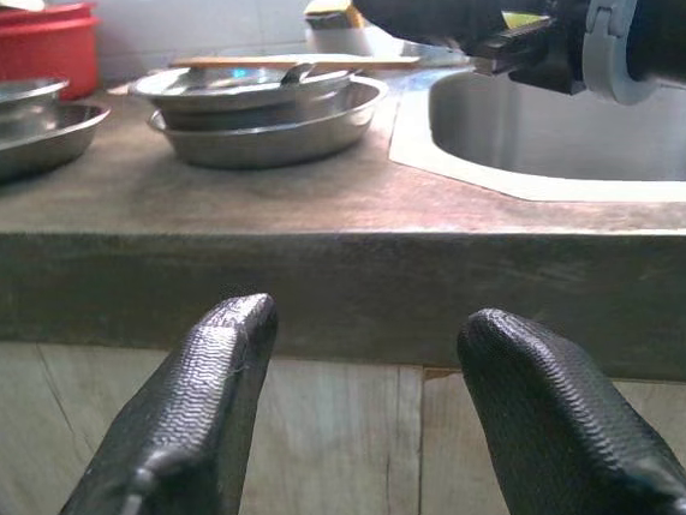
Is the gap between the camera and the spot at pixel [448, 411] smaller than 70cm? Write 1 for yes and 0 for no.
1
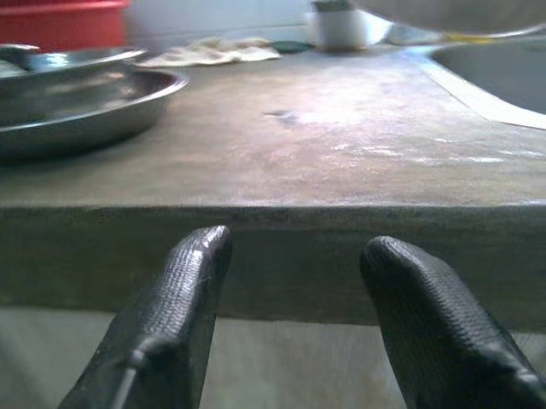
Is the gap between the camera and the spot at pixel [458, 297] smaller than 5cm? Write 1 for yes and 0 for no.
0
